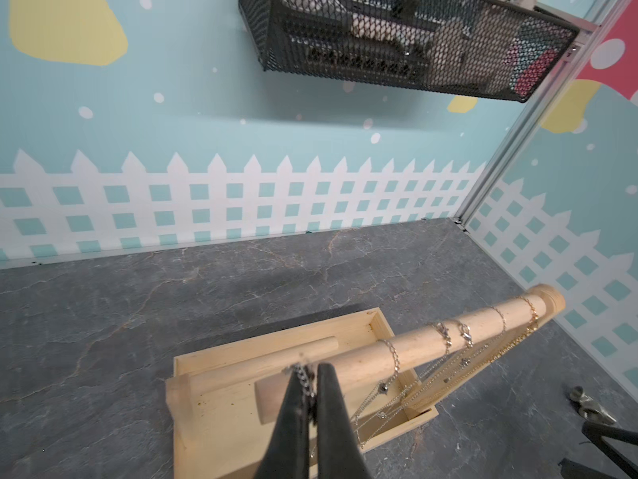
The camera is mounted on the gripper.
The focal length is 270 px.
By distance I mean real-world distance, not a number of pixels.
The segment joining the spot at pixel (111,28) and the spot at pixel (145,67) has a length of 4 cm.
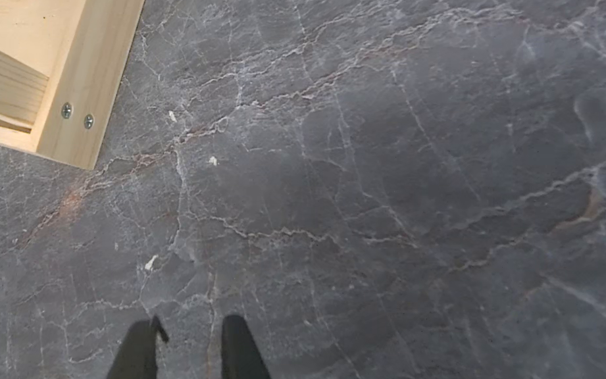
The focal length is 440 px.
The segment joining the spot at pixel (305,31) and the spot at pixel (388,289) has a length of 10 cm.
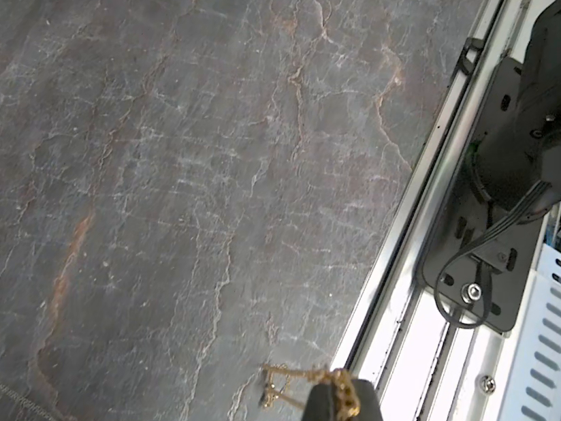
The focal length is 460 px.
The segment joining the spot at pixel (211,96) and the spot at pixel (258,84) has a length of 3 cm.
